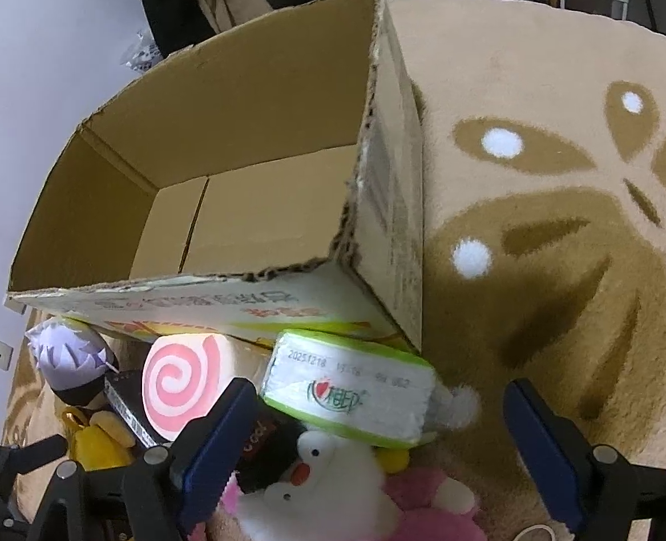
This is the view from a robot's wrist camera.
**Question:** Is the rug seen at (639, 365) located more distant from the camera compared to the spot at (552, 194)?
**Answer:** No

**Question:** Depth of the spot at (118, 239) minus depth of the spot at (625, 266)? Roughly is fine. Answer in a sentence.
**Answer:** Taking the spot at (625, 266) as the reference, the spot at (118, 239) is farther away by 122 millimeters.

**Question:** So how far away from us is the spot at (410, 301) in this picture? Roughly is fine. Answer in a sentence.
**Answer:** The distance from the camera to the spot at (410, 301) is 134 millimeters.

